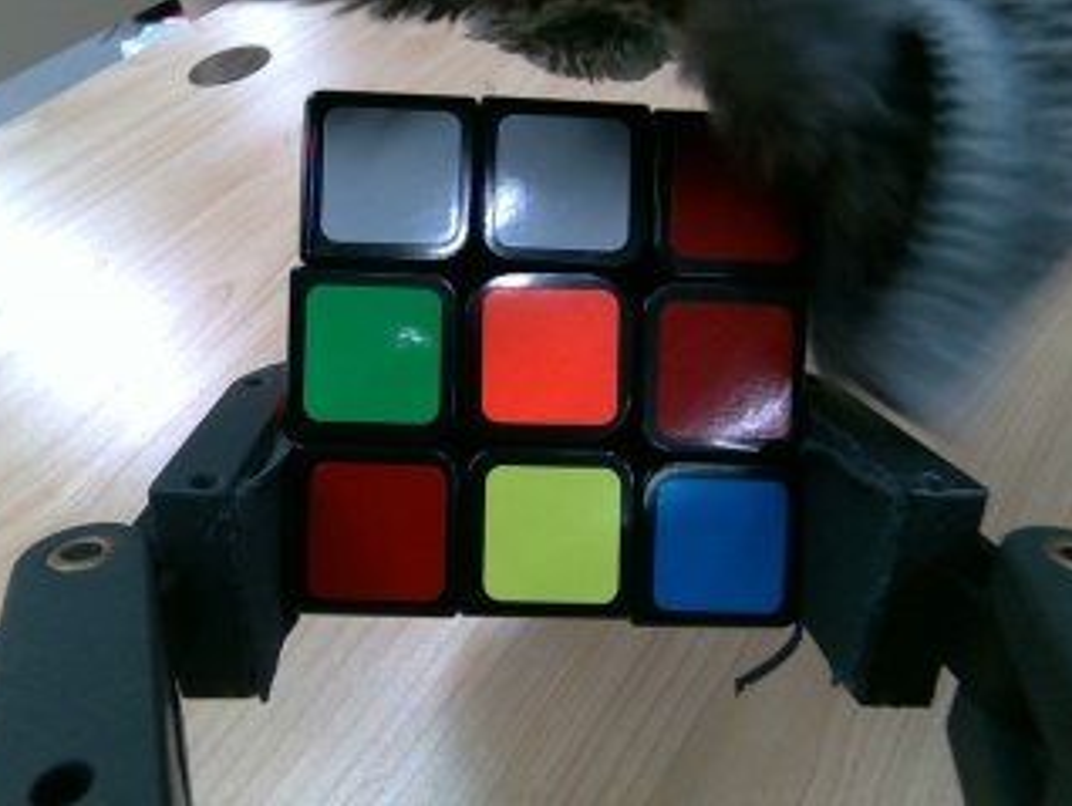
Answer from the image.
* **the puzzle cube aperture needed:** 5.8 centimeters
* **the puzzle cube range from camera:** 8.3 centimeters
